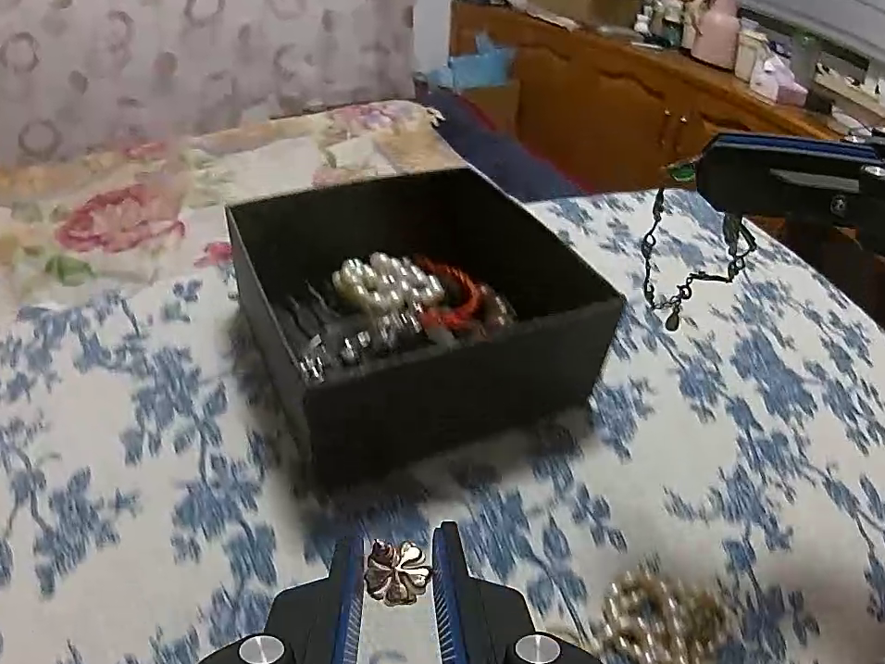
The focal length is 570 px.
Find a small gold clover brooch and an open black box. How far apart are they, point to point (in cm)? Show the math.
Small gold clover brooch: at (396, 572), depth ≈ 12.2 cm
Open black box: at (456, 381), depth ≈ 19.1 cm
Difference across the image ≈ 4.9 cm
Depth difference = 19.1 - 12.2 = 6.9 cm
Straight-line distance = √(difference across the image² + depth difference²) = √(4.9² + 6.9²) = 8.5 cm
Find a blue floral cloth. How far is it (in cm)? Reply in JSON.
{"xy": [31, 510], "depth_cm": 19.0}
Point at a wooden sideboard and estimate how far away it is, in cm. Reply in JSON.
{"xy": [632, 93], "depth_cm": 135.9}
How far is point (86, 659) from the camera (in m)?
0.153
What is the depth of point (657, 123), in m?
1.323
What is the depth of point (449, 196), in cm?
28.3
